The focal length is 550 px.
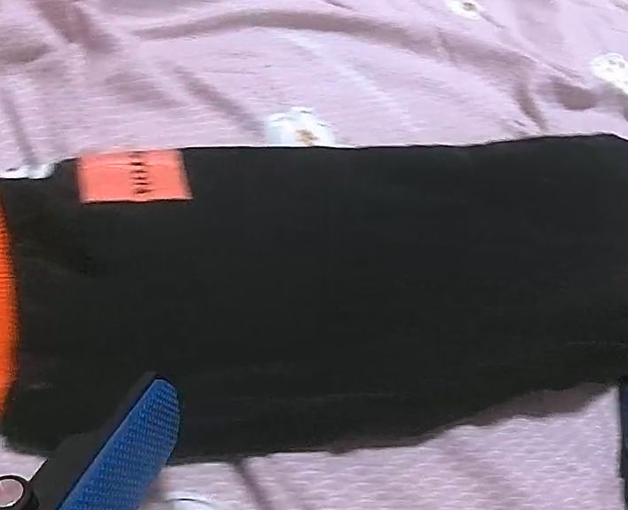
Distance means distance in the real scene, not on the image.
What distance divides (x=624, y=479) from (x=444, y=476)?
0.267ft

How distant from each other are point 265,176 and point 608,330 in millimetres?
158

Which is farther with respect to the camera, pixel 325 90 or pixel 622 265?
pixel 325 90

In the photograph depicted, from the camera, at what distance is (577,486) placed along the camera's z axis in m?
0.171

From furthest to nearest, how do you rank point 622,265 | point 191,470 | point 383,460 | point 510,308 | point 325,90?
point 325,90 > point 622,265 > point 510,308 > point 383,460 > point 191,470

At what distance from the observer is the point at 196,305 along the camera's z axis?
0.178 metres

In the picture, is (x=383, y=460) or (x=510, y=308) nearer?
(x=383, y=460)

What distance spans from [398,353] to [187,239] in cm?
8.4

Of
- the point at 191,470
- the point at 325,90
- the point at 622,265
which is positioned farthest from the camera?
the point at 325,90

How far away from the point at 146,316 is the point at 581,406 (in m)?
0.172

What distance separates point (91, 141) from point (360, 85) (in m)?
0.146

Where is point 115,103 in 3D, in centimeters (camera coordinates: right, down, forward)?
(-9.1, -6.6, 22.9)

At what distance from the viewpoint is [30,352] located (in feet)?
0.479

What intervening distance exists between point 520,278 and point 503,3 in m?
0.323

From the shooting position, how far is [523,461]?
174mm

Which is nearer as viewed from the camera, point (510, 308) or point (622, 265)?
point (510, 308)

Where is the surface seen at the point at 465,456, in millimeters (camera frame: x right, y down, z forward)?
(49, 69, 171)

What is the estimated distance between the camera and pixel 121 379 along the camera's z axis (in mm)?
152

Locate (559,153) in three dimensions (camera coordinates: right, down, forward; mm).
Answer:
(131, -55, 271)

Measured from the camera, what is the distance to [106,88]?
0.749 ft

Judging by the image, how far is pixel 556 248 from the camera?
23.6 cm

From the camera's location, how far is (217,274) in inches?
7.40

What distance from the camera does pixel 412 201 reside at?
23.8 cm
